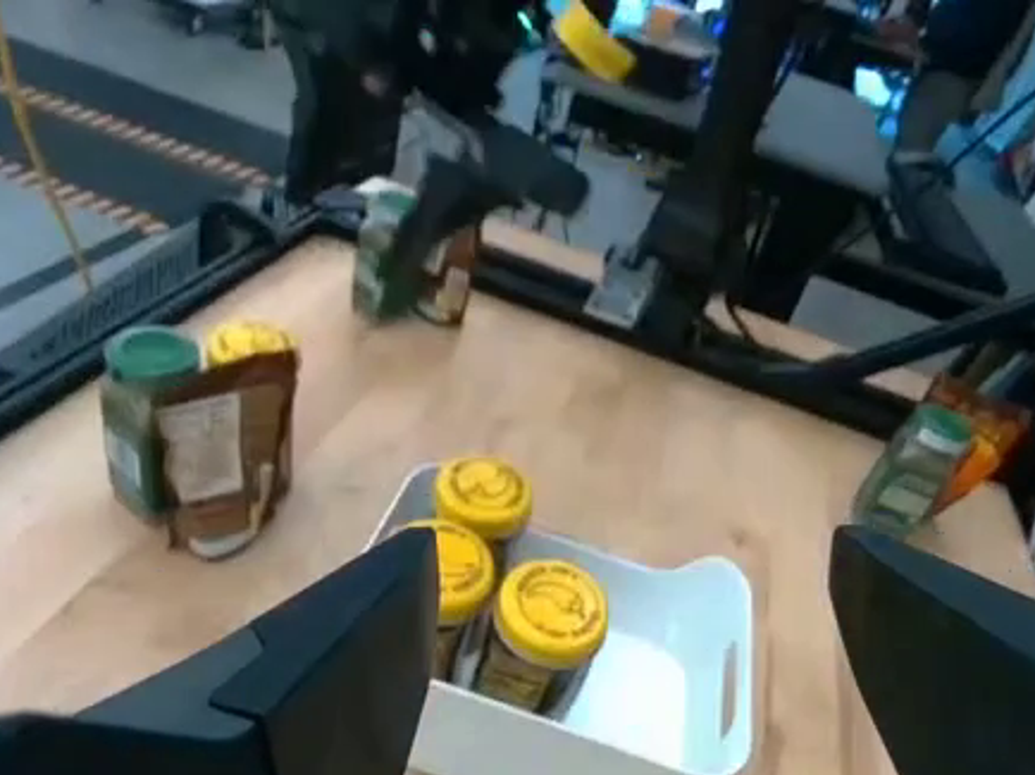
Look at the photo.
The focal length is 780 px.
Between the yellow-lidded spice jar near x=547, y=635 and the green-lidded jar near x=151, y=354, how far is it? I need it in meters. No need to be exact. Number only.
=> 0.25
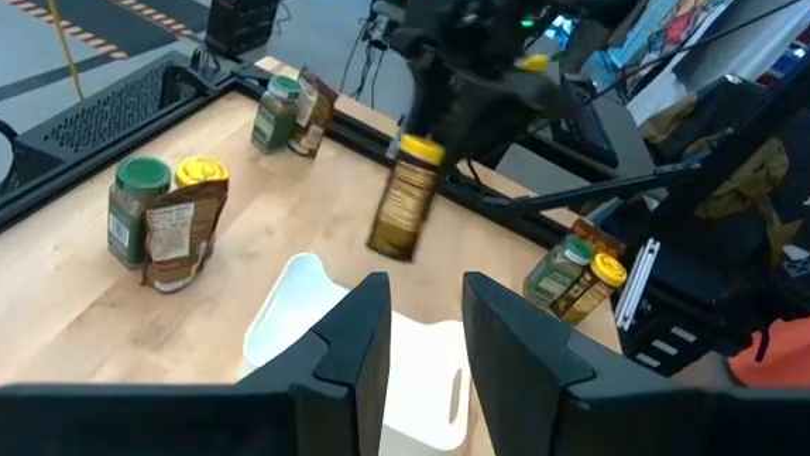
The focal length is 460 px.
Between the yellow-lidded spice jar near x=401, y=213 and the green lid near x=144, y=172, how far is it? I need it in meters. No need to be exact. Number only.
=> 0.23
